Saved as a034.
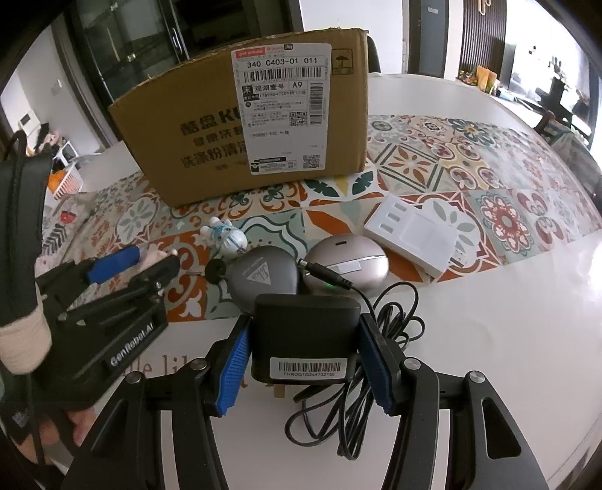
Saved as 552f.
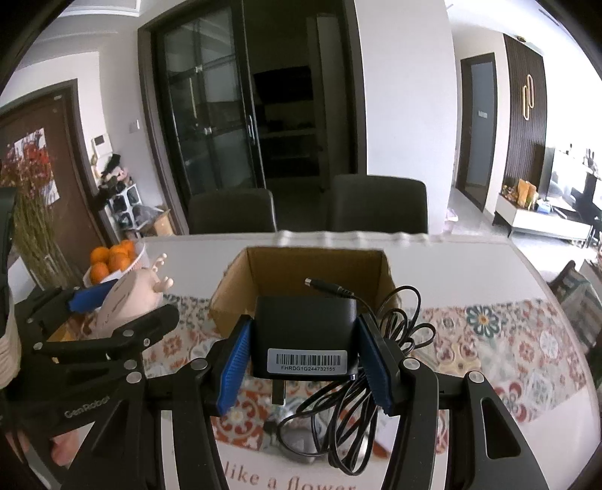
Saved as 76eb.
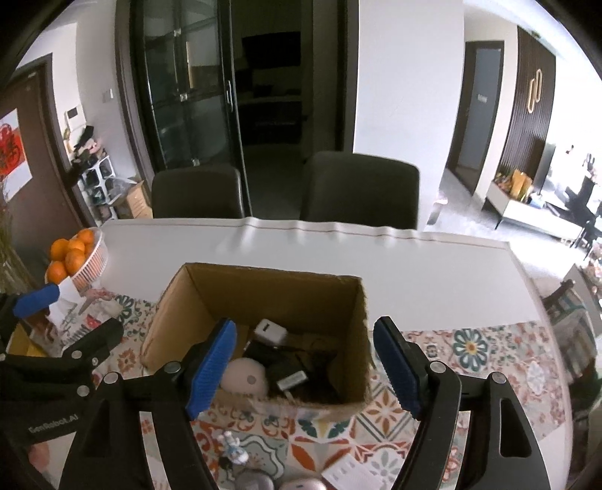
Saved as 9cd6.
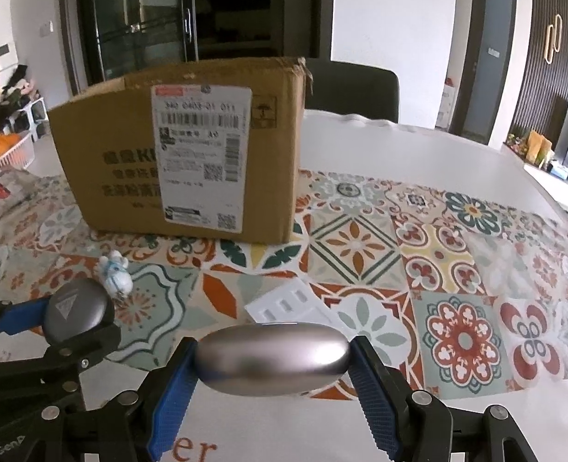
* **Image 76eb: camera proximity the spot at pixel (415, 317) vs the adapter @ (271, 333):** adapter @ (271, 333)
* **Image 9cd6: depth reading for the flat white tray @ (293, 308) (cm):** 19.4
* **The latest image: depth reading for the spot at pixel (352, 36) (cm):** 112.0
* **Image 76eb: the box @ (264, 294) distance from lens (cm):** 30.3
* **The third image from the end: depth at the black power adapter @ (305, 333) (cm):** 10.4
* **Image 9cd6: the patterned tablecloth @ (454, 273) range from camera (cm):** 24.6
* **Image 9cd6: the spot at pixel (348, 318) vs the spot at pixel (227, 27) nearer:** spot at pixel (348, 318)
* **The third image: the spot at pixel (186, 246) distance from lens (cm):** 54.4
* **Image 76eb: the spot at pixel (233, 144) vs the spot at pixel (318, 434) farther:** spot at pixel (233, 144)
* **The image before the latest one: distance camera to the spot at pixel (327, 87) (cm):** 113.1
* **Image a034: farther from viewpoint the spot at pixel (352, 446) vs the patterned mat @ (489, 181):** patterned mat @ (489, 181)
